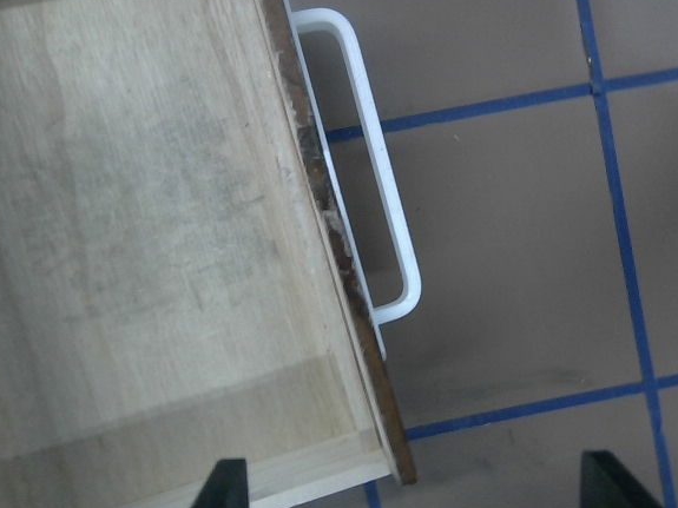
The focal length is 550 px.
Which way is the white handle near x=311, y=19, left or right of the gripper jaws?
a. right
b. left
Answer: b
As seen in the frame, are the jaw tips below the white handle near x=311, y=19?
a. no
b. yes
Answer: b
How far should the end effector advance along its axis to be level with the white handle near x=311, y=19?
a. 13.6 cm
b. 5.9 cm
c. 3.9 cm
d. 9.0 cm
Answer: a
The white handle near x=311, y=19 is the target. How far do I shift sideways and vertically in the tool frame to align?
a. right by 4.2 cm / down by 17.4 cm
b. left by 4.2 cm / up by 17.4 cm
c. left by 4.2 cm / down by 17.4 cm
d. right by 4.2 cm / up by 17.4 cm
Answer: b
